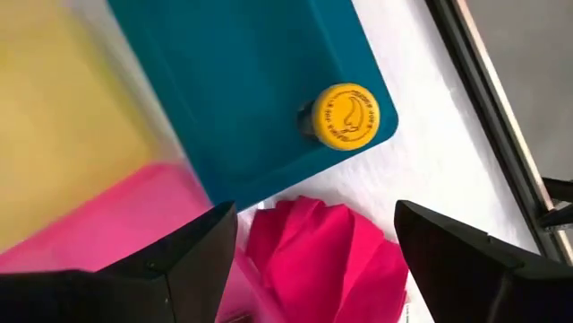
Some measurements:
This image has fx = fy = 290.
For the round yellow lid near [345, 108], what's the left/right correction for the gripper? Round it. Right by 3 centimetres.
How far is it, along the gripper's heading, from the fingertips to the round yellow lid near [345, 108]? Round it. Around 12 centimetres.
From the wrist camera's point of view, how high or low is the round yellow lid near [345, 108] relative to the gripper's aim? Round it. Up by 2 centimetres.
